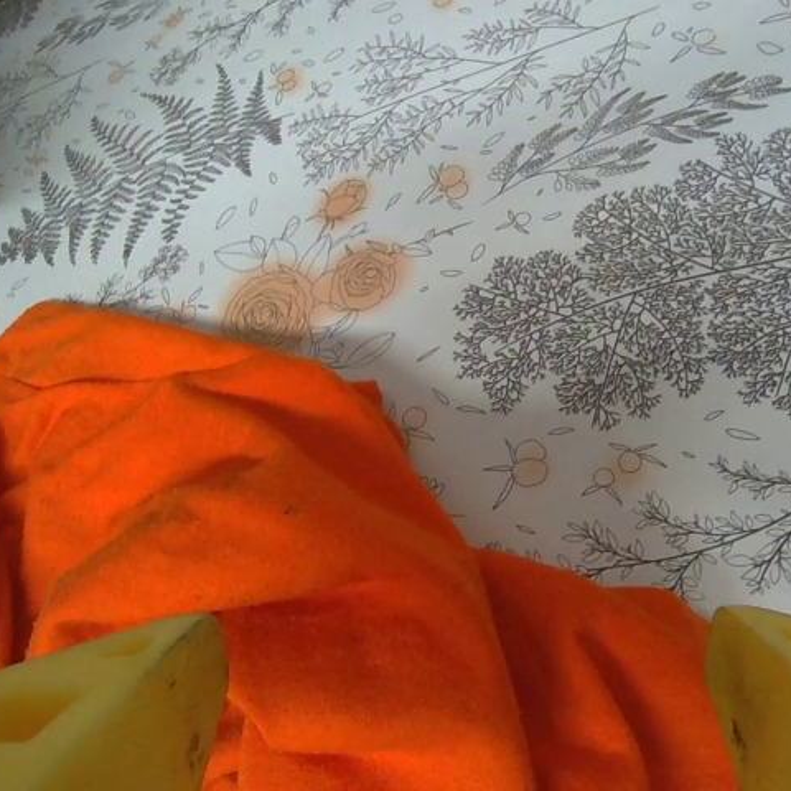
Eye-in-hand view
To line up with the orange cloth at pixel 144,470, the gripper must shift left.
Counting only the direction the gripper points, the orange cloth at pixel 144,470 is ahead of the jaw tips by 123 millimetres.
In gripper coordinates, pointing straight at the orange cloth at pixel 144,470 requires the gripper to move down.
